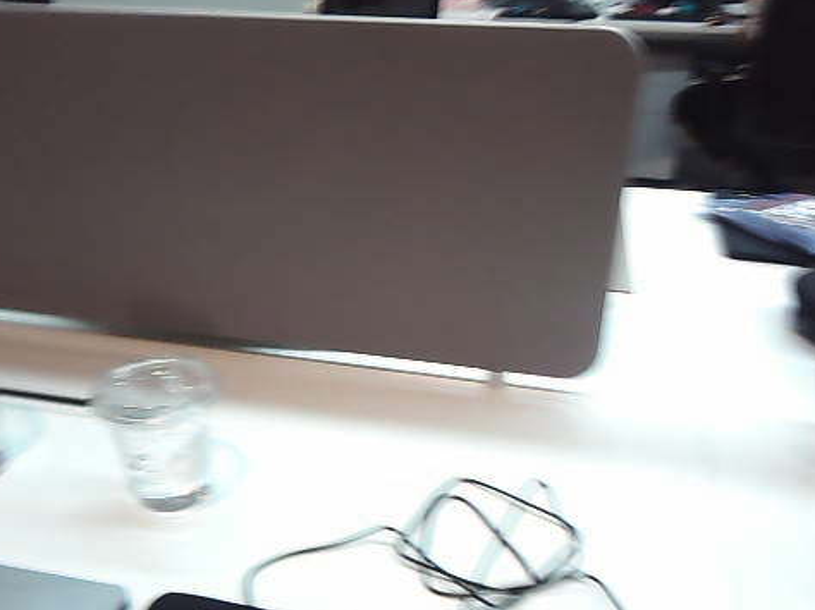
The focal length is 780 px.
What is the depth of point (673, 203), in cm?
132.3
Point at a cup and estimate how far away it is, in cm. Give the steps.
Location: (153, 402)
Edge pixels: (154, 359), (154, 509)
Apparent size = 509 - 359 = 150 px
True size ≈ 11.9 cm
Depth = focal length * true size / apparent size = 780 * 11.9 / 150 = 61.9 cm
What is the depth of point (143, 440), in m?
0.579
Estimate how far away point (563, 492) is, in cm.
66.5
